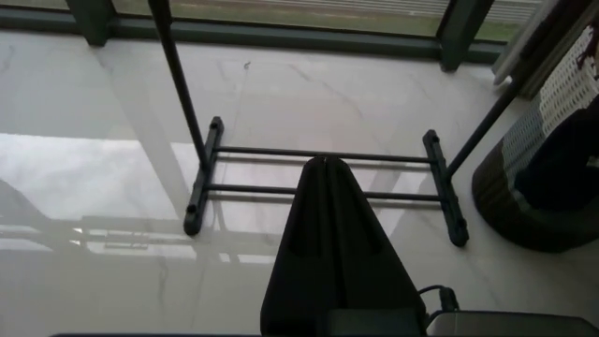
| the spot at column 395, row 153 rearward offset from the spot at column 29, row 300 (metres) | 0.336 |
